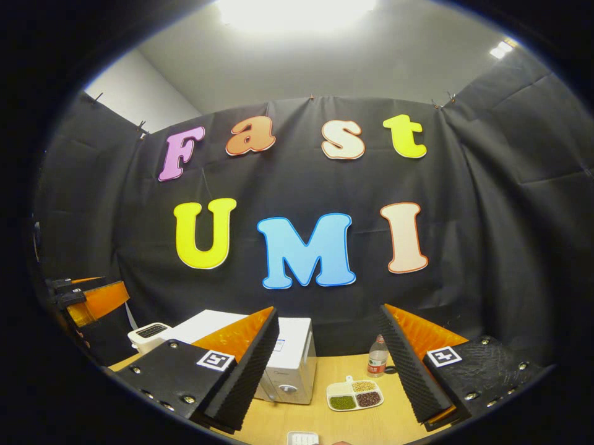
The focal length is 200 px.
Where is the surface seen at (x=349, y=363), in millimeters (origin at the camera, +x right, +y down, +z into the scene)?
(165, 580, 526)

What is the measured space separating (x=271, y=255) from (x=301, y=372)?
1.472ft

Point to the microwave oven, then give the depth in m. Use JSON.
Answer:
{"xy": [294, 361], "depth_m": 0.334}

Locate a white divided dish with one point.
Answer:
(355, 395)

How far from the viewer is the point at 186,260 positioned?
719 millimetres

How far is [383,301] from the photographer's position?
607mm

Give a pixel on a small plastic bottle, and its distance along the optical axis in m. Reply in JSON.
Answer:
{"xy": [378, 357], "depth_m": 0.406}

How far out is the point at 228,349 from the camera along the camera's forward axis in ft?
0.27

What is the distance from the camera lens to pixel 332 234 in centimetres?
67.0

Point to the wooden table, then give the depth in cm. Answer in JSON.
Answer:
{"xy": [330, 371], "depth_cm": 49.4}

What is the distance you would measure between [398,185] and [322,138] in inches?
14.52

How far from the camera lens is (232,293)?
68.2 centimetres

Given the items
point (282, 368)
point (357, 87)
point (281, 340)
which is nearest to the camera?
point (282, 368)

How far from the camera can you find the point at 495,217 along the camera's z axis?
0.45m

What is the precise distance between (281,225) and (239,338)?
60.4cm

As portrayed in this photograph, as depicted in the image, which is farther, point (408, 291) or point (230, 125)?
point (230, 125)

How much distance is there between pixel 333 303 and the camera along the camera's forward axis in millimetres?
632

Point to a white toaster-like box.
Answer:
(148,334)

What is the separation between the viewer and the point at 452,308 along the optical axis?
1.735ft

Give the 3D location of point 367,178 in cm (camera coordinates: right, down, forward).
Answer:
(25.9, -18.9, 68.5)

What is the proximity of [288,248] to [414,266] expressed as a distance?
1.524 ft
